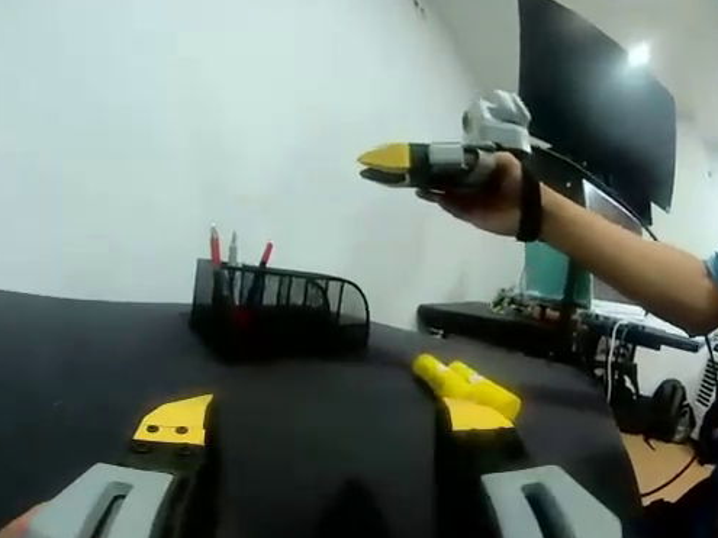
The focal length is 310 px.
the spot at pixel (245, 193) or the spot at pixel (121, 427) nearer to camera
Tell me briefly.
Going with the spot at pixel (121, 427).

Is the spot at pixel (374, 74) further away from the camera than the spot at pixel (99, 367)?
Yes.

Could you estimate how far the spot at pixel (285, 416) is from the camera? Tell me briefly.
20.7 cm from the camera.

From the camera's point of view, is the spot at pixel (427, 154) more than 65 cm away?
No.

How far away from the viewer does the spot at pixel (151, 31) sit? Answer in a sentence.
It's about 34.8 cm away.

